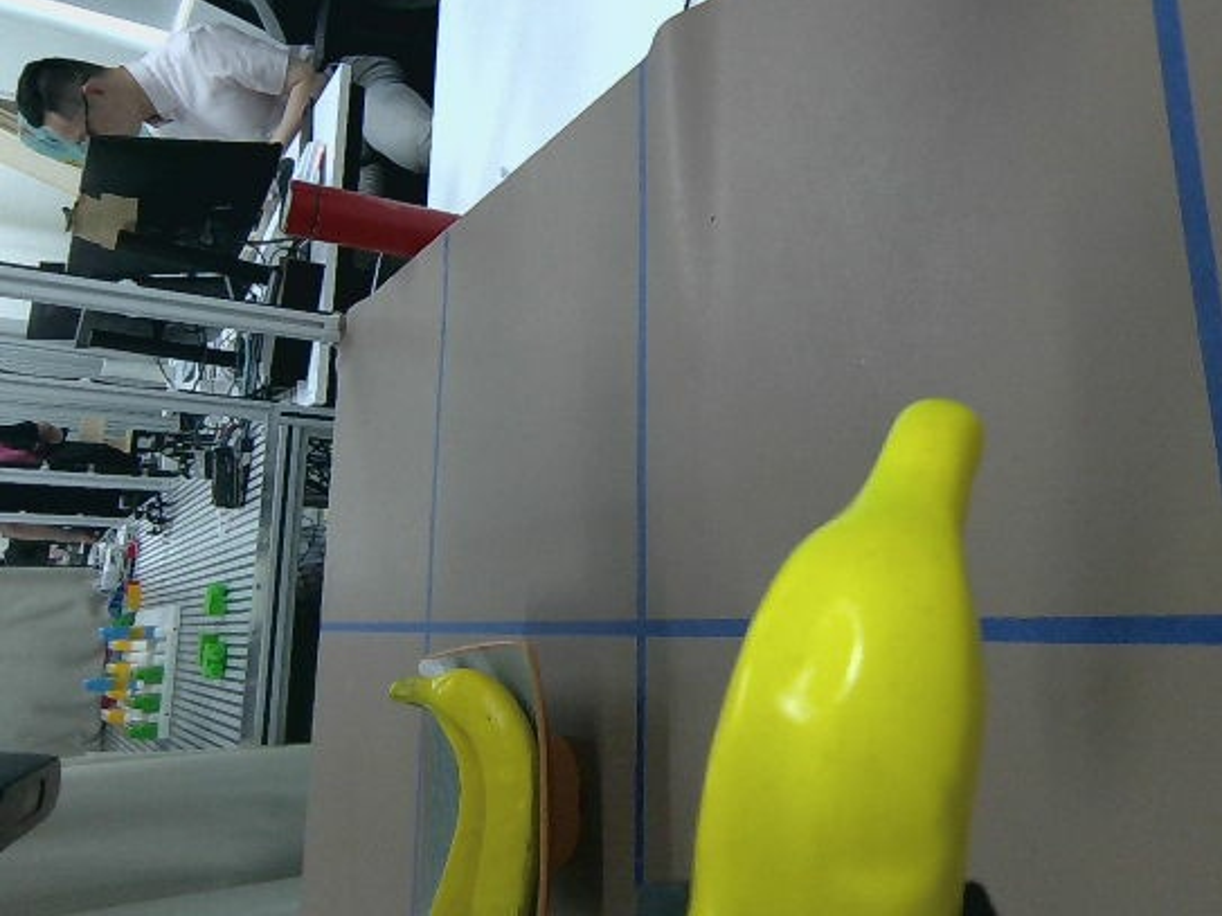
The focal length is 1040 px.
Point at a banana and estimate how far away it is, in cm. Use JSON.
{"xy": [838, 797], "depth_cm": 10.7}
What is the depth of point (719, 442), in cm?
63.9
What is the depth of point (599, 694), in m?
0.706
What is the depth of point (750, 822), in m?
0.112
